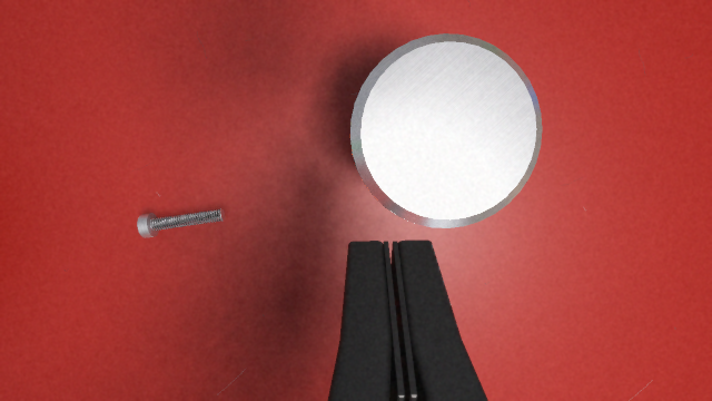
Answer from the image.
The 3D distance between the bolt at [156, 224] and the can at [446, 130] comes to 19.2 cm.
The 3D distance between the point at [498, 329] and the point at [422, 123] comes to 18.2 cm.
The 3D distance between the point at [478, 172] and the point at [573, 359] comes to 19.8 cm.
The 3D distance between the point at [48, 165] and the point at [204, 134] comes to 10.1 cm.
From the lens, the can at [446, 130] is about 15.6 cm away.
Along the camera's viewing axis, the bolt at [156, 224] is 25.8 cm out.
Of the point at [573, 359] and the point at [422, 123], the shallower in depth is the point at [422, 123].
